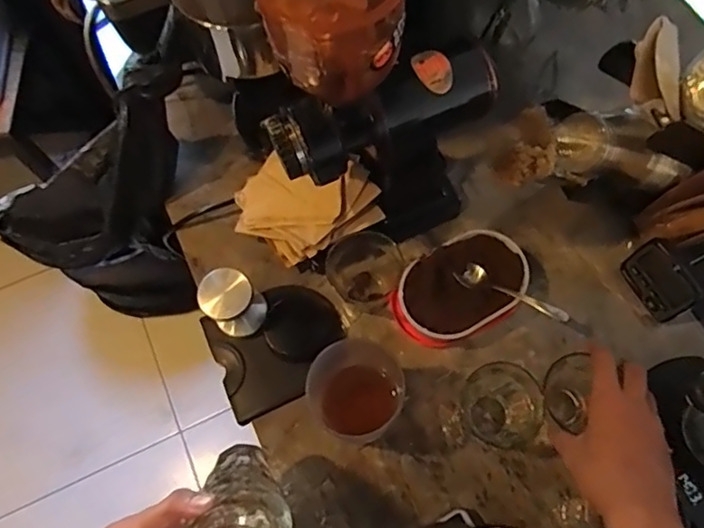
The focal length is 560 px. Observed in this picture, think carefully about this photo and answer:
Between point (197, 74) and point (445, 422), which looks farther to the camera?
point (197, 74)

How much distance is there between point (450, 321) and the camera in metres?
0.581

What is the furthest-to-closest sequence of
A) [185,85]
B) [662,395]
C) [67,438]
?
[67,438], [185,85], [662,395]

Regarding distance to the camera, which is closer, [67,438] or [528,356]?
[528,356]

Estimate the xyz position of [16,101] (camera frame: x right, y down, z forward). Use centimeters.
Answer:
(-79.1, -38.5, 140.4)

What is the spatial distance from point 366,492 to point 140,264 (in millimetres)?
1006

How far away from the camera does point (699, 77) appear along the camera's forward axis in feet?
1.861

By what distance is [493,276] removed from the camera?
2.017ft

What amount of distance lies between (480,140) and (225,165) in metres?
0.332

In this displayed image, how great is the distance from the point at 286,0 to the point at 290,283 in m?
0.316

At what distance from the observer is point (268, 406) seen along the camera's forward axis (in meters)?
0.601

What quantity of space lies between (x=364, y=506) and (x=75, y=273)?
1.064m

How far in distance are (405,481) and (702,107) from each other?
0.488 m

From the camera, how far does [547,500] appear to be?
55.0cm

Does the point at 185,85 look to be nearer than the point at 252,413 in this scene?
No

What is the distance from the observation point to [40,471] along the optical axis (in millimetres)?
1483

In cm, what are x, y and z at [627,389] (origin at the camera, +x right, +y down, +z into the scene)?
(23.6, 10.8, 46.0)

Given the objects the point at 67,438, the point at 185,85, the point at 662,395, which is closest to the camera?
the point at 662,395

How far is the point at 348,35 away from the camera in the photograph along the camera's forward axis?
0.419 metres

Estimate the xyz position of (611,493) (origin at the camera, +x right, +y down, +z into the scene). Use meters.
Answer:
(0.197, 0.174, 0.409)

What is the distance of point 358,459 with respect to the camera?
580 millimetres

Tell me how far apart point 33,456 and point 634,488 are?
153.9cm

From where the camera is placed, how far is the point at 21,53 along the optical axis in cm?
141.8
